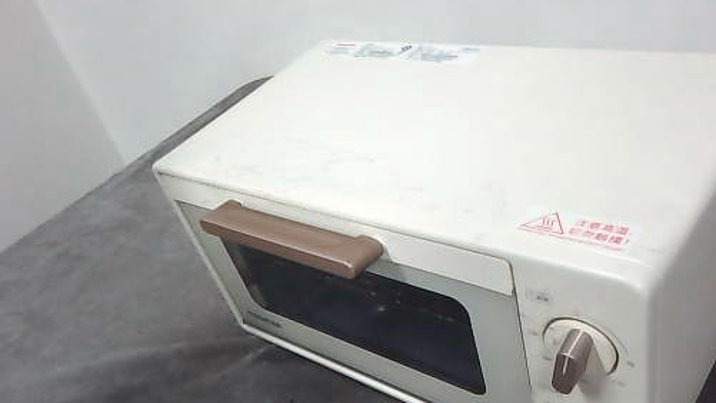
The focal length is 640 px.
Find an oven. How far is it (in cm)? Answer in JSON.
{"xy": [498, 233], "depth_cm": 31.2}
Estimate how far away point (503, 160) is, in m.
0.356
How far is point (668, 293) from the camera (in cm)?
28.6
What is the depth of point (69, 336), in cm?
69.0
